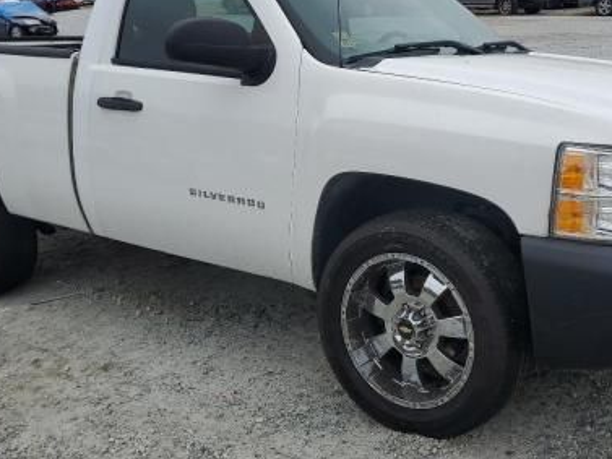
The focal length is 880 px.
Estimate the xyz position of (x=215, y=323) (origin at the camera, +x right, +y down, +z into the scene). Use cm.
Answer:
(-46, 47, 449)

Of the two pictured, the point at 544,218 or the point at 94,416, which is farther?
the point at 94,416

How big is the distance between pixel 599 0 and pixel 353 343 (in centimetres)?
2570

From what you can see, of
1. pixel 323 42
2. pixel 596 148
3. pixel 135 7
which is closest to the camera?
pixel 596 148

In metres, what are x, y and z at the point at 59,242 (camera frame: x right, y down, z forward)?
(-1.66, 0.09, 6.03)

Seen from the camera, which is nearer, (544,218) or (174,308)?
(544,218)

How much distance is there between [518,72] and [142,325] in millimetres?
2302

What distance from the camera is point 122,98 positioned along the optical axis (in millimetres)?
3942

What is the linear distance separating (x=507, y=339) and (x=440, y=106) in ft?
2.72

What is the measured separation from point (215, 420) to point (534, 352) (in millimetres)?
1298

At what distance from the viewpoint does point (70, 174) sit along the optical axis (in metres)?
4.26

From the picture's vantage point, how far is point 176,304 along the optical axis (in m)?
4.77

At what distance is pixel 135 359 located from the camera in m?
4.12

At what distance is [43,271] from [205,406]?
218 centimetres

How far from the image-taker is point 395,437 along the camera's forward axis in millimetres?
3318

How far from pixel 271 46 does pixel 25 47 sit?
5.72 feet

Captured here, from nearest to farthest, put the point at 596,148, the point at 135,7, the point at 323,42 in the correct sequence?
the point at 596,148 → the point at 323,42 → the point at 135,7

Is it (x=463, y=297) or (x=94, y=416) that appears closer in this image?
(x=463, y=297)

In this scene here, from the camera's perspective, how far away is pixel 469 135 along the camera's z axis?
2.92 meters

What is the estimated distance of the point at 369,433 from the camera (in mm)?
3365

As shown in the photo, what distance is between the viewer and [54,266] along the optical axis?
18.1 feet

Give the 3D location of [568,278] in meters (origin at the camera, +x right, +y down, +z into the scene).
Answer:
(0.83, 0.15, 2.76)

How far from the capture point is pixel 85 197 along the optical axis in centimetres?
424
